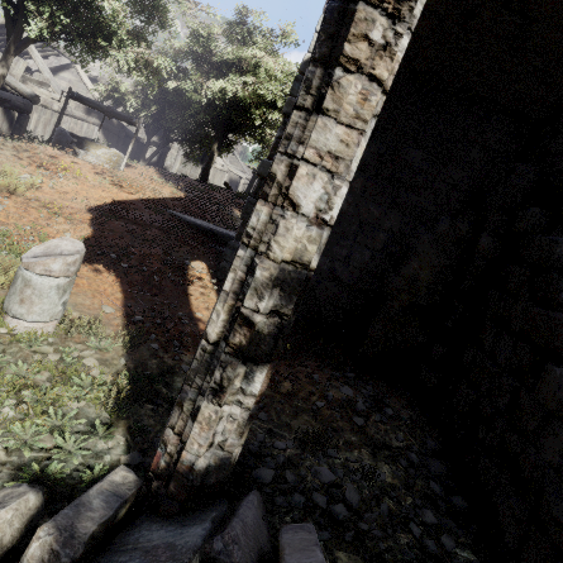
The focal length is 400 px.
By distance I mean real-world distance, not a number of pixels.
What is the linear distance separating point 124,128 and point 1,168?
64.3 feet

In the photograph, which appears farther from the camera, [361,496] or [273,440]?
[273,440]

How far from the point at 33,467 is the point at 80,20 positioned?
9.37 m

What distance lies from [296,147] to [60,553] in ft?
8.56

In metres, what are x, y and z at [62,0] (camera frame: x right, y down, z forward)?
(-4.33, -5.58, 7.57)

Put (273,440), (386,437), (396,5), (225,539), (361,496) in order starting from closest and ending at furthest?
(396,5)
(225,539)
(361,496)
(273,440)
(386,437)

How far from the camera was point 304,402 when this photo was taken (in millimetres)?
5277

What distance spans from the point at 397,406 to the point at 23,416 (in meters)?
4.37

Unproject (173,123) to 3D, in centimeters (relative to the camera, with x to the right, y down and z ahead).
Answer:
(-598, -891, 2195)

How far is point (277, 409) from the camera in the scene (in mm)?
4990

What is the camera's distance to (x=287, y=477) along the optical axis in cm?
401

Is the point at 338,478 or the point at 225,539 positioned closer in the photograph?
the point at 225,539

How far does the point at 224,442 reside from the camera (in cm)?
292

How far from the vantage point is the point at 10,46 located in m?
8.30

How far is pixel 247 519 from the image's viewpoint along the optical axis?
9.78ft

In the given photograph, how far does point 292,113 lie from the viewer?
2.60 metres

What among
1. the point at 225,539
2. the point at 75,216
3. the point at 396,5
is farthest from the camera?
the point at 75,216

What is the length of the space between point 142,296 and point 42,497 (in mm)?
3453

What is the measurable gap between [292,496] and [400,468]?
1.50 metres

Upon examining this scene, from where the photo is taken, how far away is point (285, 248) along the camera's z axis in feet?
8.55

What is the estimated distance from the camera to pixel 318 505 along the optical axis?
3796 millimetres

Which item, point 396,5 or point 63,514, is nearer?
point 396,5

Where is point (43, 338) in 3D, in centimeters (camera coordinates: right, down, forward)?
(-242, 55, 435)
